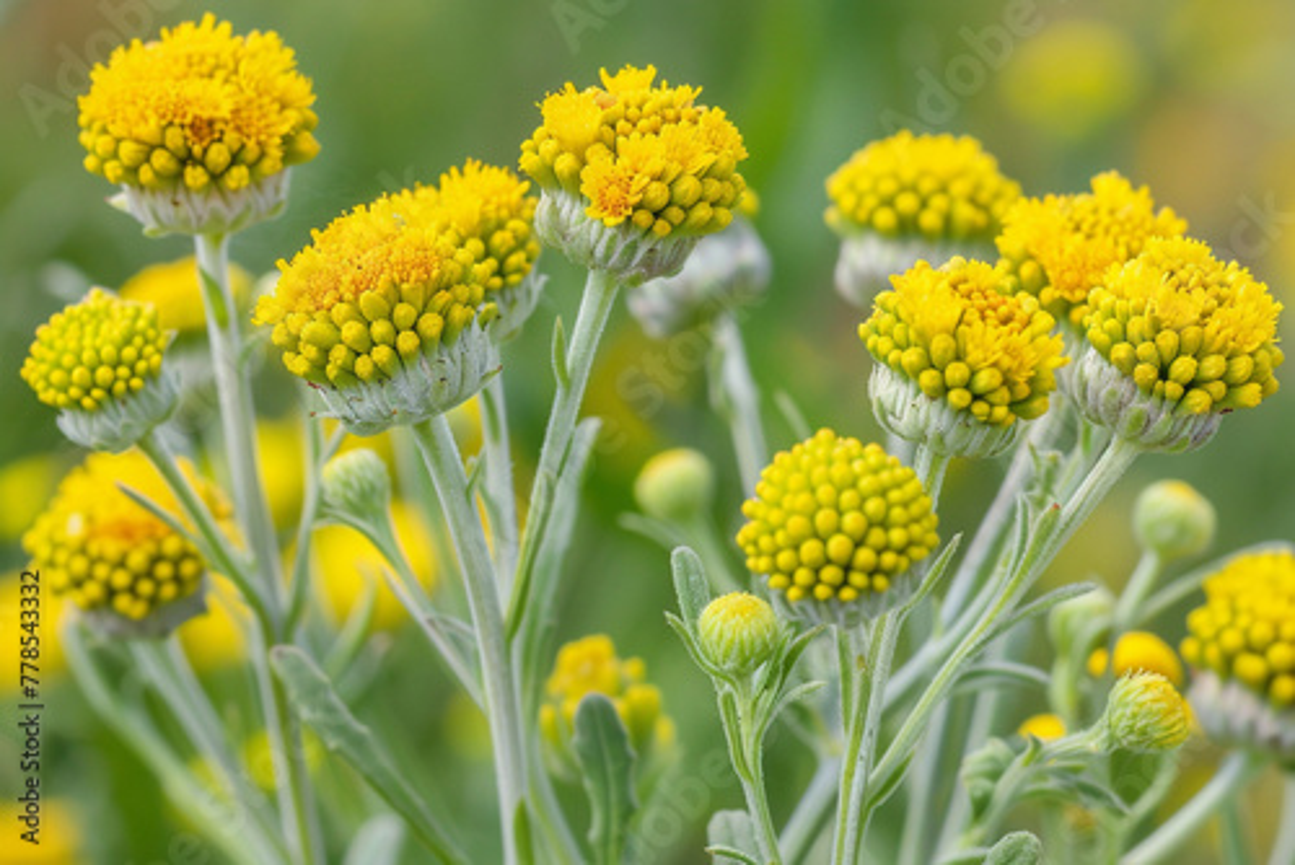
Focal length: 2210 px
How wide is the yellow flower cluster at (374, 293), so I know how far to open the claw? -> 0.6 in
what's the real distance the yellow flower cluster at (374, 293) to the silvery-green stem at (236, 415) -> 1.2 in
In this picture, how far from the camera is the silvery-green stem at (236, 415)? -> 6.9 in
